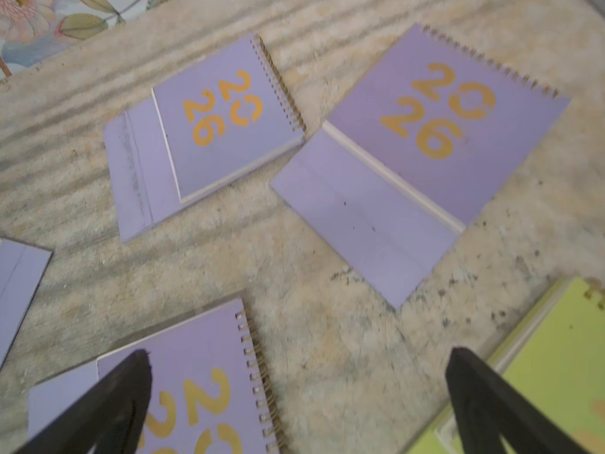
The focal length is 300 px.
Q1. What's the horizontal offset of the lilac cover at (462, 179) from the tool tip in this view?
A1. Right: 13.3 centimetres

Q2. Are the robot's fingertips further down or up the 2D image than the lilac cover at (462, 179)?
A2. Down

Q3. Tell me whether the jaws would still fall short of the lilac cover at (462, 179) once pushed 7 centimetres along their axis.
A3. Yes

